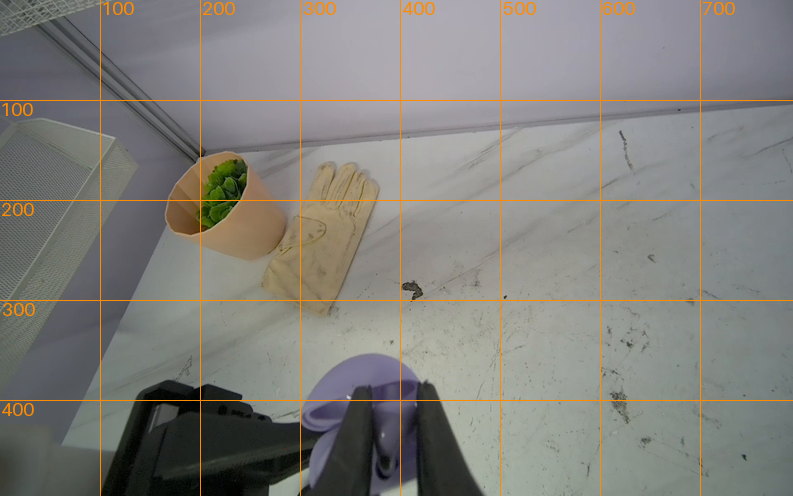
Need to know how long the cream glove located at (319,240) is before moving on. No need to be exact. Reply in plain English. The longest side of the cream glove located at (319,240) is approximately 25 cm.
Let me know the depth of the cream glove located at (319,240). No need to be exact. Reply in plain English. Relative to the camera, the cream glove located at (319,240) sits at a depth of 46 cm.
